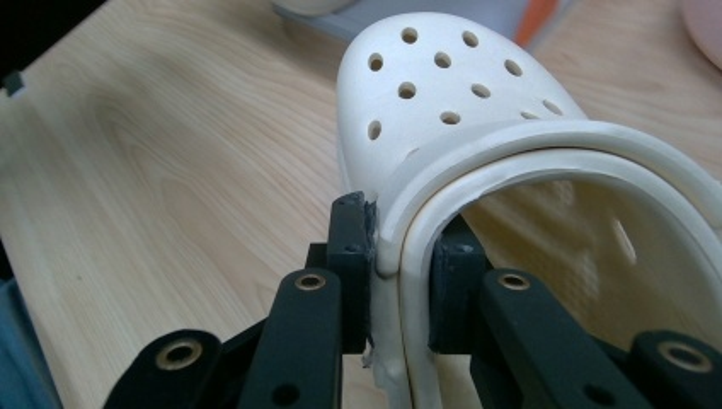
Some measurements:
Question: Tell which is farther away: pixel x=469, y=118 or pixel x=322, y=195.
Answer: pixel x=322, y=195

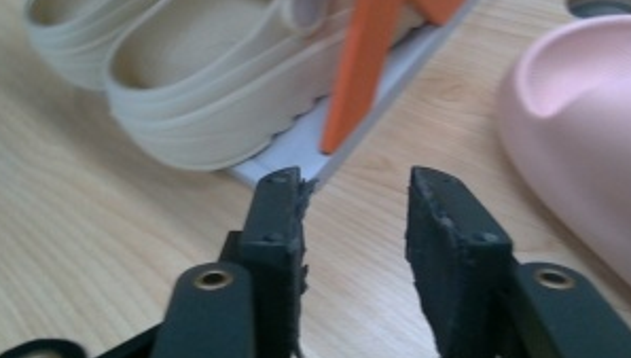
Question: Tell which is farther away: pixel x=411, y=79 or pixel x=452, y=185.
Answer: pixel x=411, y=79

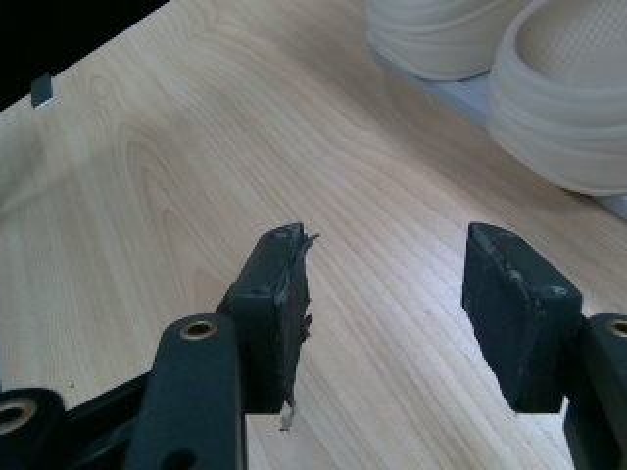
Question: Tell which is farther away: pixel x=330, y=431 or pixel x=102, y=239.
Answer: pixel x=102, y=239

